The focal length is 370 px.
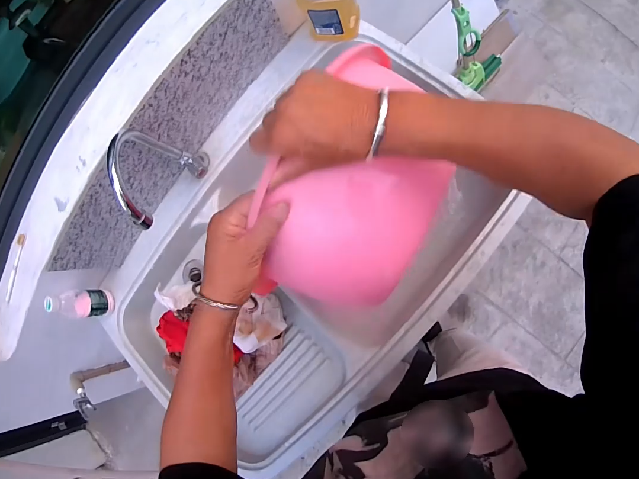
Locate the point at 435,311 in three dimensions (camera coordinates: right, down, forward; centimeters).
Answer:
(18.2, 11.6, 55.0)

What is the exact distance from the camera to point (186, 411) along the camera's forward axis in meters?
0.31

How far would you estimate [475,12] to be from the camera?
3.588 feet

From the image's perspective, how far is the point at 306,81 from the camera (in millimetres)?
274

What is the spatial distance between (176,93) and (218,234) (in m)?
0.32

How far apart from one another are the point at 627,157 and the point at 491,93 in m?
1.19

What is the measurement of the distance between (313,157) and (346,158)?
0.03 m

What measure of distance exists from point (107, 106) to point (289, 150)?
0.44 metres

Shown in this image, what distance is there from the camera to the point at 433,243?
0.71 m

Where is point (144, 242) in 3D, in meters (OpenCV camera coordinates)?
(-0.364, 0.012, 0.695)

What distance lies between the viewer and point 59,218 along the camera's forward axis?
52.6cm

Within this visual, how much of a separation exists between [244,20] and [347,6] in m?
0.18

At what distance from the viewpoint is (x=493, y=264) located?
1.29m

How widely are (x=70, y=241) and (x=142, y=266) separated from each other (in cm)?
20.3

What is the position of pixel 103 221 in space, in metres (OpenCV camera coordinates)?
(-0.385, -0.023, 0.566)

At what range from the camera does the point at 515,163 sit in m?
0.23

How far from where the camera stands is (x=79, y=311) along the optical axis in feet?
2.02

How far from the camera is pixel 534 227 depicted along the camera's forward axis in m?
1.32
